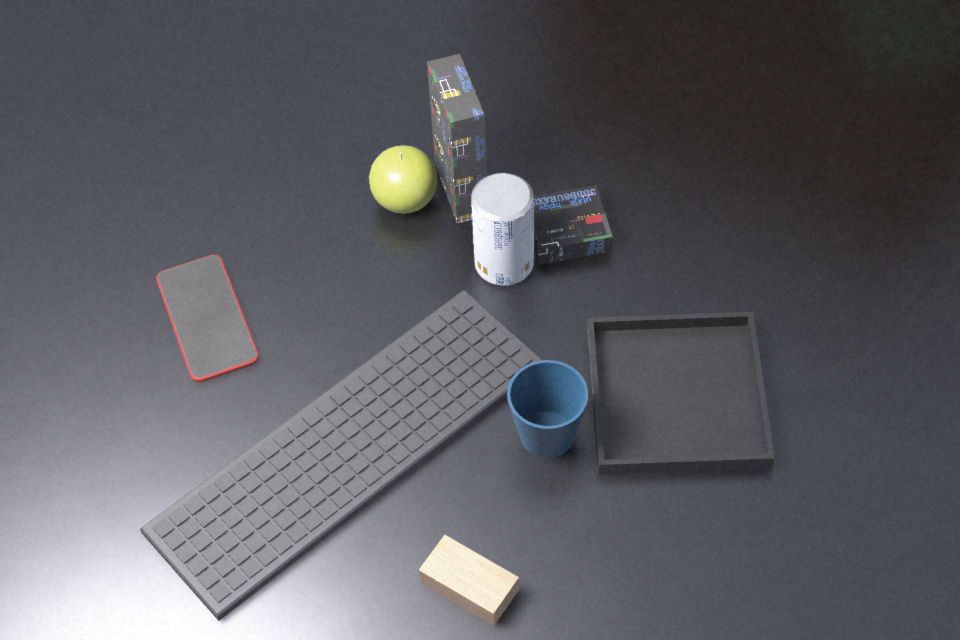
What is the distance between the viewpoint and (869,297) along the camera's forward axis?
1814 mm

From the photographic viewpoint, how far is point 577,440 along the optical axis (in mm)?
1722

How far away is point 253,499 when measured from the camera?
167.8cm

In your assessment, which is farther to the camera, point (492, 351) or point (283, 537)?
point (492, 351)

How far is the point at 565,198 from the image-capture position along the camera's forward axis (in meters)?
1.870

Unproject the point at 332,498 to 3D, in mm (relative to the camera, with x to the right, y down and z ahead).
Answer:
(-148, 180, 1672)

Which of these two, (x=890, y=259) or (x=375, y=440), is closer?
(x=375, y=440)

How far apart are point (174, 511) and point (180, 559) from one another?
0.178 ft

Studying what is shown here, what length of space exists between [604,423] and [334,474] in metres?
0.285

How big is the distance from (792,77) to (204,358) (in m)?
0.782

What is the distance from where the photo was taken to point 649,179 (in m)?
1.918

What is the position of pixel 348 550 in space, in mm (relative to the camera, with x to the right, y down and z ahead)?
(-131, 230, 1657)

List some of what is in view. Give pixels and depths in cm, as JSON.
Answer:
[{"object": "keyboard", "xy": [338, 454], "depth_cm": 170.2}, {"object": "box", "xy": [570, 225], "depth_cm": 184.7}]

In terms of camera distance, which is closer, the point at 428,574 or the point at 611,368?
the point at 428,574

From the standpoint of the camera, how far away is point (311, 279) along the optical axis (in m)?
1.851

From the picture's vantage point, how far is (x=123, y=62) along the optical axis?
2.049 metres

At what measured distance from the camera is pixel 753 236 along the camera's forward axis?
1867 millimetres

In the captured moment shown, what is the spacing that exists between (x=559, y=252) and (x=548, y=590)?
1.321 ft
